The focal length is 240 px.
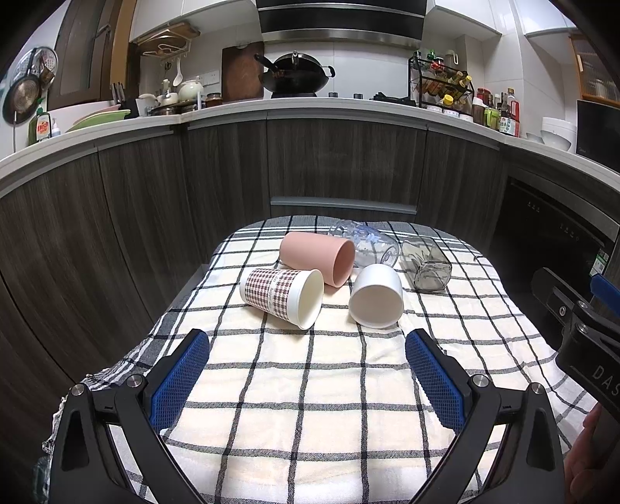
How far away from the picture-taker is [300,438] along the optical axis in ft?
0.549

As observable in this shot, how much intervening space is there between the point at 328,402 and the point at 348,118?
817 mm

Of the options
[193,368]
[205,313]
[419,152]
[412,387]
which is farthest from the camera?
[419,152]

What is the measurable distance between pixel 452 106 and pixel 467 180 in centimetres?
48.1

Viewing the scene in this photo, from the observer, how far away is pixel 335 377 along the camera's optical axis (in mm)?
226

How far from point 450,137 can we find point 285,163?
2.079 ft

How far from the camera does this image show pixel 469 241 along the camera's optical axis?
878 mm

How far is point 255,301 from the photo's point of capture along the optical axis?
286 mm

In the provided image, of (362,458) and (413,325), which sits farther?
(413,325)

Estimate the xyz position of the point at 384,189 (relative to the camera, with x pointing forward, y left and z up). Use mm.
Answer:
(833, -288, 278)

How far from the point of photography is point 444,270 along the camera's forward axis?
0.324m

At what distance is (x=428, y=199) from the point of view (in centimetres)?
82.4

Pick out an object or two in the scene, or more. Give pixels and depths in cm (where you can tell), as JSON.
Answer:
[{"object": "small table before dark cabinets", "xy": [329, 375], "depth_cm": 22.8}, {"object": "plaid paper cup", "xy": [281, 293], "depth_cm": 26.1}, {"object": "pink cup", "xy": [317, 257], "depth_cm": 33.3}, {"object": "checked cloth", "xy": [310, 387], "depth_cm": 21.5}, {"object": "white cup", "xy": [377, 297], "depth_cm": 26.5}, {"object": "grey square glass", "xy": [424, 264]}]

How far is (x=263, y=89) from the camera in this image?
3.526 ft

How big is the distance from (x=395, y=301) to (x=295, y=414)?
0.536ft

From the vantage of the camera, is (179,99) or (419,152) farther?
(179,99)

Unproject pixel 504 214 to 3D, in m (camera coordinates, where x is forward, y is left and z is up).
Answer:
(0.716, -0.810, 0.201)

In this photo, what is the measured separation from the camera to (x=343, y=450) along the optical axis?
0.156 m
